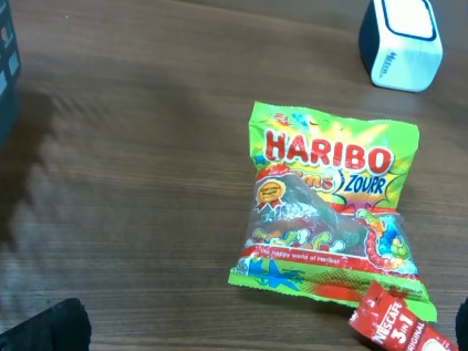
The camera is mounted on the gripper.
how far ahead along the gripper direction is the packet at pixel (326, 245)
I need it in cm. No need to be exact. 13 cm
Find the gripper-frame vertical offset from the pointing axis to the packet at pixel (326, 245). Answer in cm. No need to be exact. 7 cm down
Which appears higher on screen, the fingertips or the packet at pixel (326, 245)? the packet at pixel (326, 245)
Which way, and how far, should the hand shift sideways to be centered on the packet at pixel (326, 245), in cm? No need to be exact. 3 cm right
